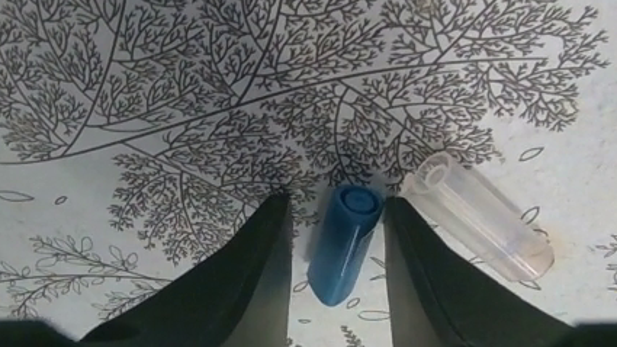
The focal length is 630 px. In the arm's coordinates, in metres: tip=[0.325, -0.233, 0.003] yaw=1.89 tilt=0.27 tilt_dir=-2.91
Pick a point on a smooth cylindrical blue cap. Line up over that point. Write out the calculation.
Smooth cylindrical blue cap: at (343, 247)
Going straight down, the gripper lands at: (341, 204)
Error right in the picture ~ 0.000 m
Error up in the picture ~ -0.009 m
Picture right, in the arm's axes = (cos(yaw), sin(yaw)) = (cos(1.89), sin(1.89)) = (-0.314, 0.949)
Picture up, in the arm's axes = (-sin(yaw), cos(yaw)) = (-0.949, -0.314)
Move = error right * picture right + error up * picture up = 0.000 * (-0.314, 0.949) + (-0.009) * (-0.949, -0.314) = (0.009, 0.003) m
New position = tip + move = (0.325, -0.233) + (0.009, 0.003) = (0.334, -0.230) m
Distance to move = sqrt(0.009**2 + 0.003**2) = 0.009 m
Lined up before the move (within 0.02 m)? 0.009 < 0.02, so yes
